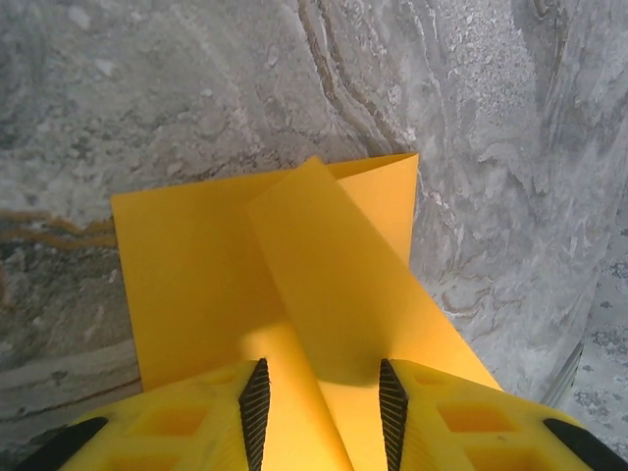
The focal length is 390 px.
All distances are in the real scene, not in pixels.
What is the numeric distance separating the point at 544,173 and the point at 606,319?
1.622 feet

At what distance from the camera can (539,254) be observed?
0.903 feet

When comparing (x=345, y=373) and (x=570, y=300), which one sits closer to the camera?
(x=345, y=373)

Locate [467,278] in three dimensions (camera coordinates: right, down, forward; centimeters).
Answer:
(7.3, 2.1, 18.8)

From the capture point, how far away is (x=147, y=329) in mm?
75

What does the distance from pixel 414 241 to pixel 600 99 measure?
10.28 inches

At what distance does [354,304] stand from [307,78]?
0.055m

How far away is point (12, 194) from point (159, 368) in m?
0.042

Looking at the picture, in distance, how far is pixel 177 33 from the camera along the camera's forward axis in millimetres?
66

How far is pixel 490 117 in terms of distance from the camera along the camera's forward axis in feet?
0.532

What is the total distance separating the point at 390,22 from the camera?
0.103 meters

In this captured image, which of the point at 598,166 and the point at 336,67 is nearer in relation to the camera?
the point at 336,67

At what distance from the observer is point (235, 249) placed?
0.084 metres

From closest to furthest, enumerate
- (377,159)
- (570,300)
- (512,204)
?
(377,159)
(512,204)
(570,300)

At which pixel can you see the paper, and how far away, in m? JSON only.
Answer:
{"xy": [314, 265], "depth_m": 0.091}

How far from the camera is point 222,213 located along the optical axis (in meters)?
0.080

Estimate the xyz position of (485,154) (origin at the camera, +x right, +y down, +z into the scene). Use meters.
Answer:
(0.073, -0.036, 0.168)

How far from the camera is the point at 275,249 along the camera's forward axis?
8.9cm
